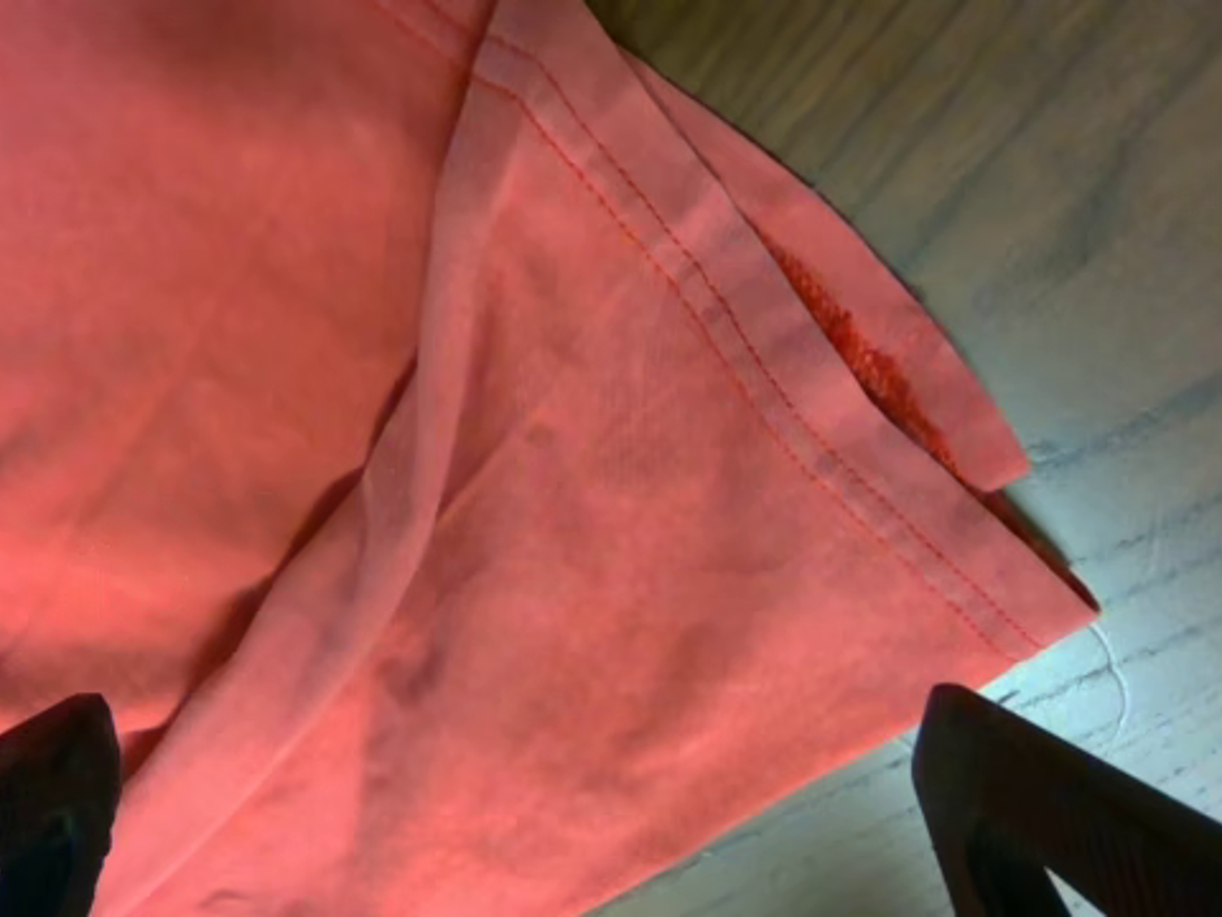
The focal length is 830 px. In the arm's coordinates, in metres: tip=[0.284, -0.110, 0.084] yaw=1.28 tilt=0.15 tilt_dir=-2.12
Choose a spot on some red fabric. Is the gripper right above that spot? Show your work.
Red fabric: pixel (288, 406)
Going straight down, the gripper lands at: (573, 460)
Gap right in the image ≈ -0.066 m
Gap up in the image ≈ 0.006 m
Image right, in the arm's axes = (cos(yaw), sin(yaw)) = (cos(1.28), sin(1.28)) = (0.287, 0.958)
Image up, in the arm's axes = (-sin(yaw), cos(yaw)) = (-0.958, 0.287)
Move = gap right · image right + gap up · image up = -0.066 · (0.287, 0.958) + 0.006 · (-0.958, 0.287) = (-0.025, -0.062) m
New position = tip + move = (0.284, -0.110) + (-0.025, -0.062) = (0.259, -0.172) m
Distance to move = √((-0.025)² + (-0.062)²) = 0.067 m
Lined up (within 0.02 m)? 0.067 ≥ 0.02, so no
